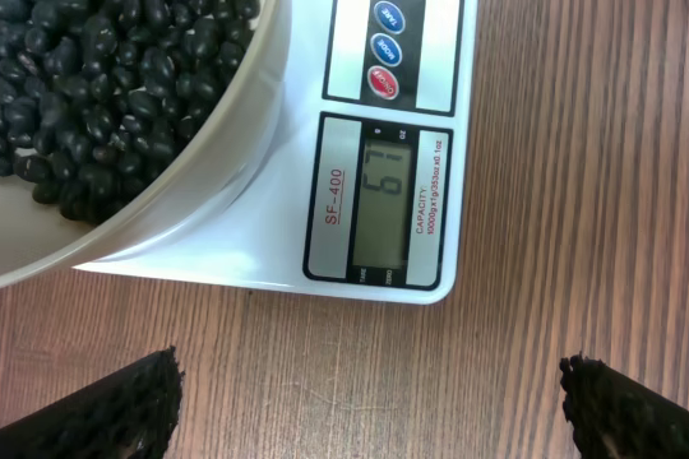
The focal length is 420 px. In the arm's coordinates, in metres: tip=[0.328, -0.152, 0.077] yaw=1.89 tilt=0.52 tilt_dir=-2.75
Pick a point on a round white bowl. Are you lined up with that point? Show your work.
Round white bowl: at (28, 242)
Going straight down, the gripper lands at: (389, 320)
Gap right in the image ~ -0.115 m
Gap up in the image ~ 0.032 m
Image right, in the arm's axes = (cos(yaw), sin(yaw)) = (cos(1.89), sin(1.89)) = (-0.314, 0.949)
Image up, in the arm's axes = (-sin(yaw), cos(yaw)) = (-0.949, -0.314)
Move = gap right * image right + gap up * image up = -0.115 * (-0.314, 0.949) + 0.032 * (-0.949, -0.314) = (0.006, -0.119) m
Target = tip + move = (0.328, -0.152) + (0.006, -0.119) = (0.334, -0.271) m
Length of the move = sqrt(0.006**2 + (-0.119)**2) = 0.119 m
Lined up (within 0.02 m)? 0.119 >= 0.02, so no
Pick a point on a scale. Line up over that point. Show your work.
Scale: at (340, 225)
Going straight down, the gripper lands at: (389, 320)
Gap right in the image ~ -0.019 m
Gap up in the image ~ 0.041 m
Image right, in the arm's axes = (cos(yaw), sin(yaw)) = (cos(1.89), sin(1.89)) = (-0.314, 0.949)
Image up, in the arm's axes = (-sin(yaw), cos(yaw)) = (-0.949, -0.314)
Move = gap right * image right + gap up * image up = -0.019 * (-0.314, 0.949) + 0.041 * (-0.949, -0.314) = (-0.033, -0.031) m
Target = tip + move = (0.328, -0.152) + (-0.033, -0.031) = (0.295, -0.183) m
Length of the move = sqrt((-0.033)**2 + (-0.031)**2) = 0.045 m
Lined up before moving (within 0.02 m)? 0.045 >= 0.02, so no
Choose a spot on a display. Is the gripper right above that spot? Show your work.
Display: at (379, 242)
Going straight down, the gripper lands at: (389, 320)
Gap right in the image ~ -0.004 m
Gap up in the image ~ 0.034 m
Image right, in the arm's axes = (cos(yaw), sin(yaw)) = (cos(1.89), sin(1.89)) = (-0.314, 0.949)
Image up, in the arm's axes = (-sin(yaw), cos(yaw)) = (-0.949, -0.314)
Move = gap right * image right + gap up * image up = -0.004 * (-0.314, 0.949) + 0.034 * (-0.949, -0.314) = (-0.031, -0.014) m
Target = tip + move = (0.328, -0.152) + (-0.031, -0.014) = (0.297, -0.166) m
Length of the move = sqrt((-0.031)**2 + (-0.014)**2) = 0.034 m
Lined up (within 0.02 m)? 0.034 >= 0.02, so no
